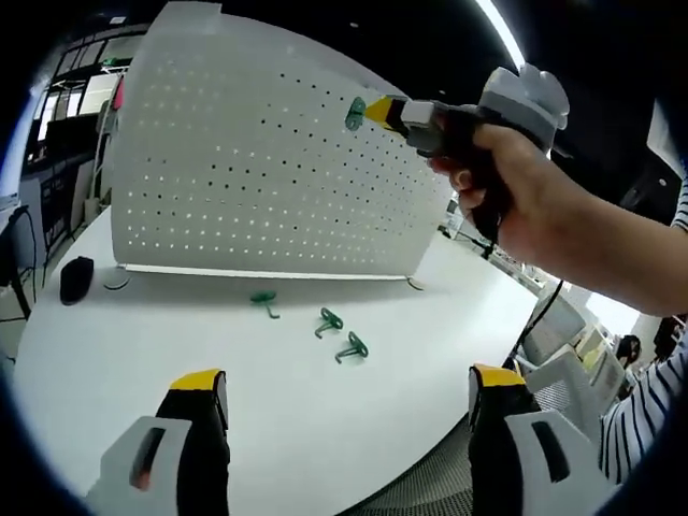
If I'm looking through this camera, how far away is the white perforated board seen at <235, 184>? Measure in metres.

0.288 m

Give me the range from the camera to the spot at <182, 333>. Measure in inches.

8.5 in

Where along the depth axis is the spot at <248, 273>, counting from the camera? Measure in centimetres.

37.5 cm

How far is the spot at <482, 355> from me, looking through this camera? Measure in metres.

0.403 m

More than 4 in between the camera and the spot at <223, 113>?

Yes

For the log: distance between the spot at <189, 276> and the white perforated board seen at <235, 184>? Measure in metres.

0.167 m

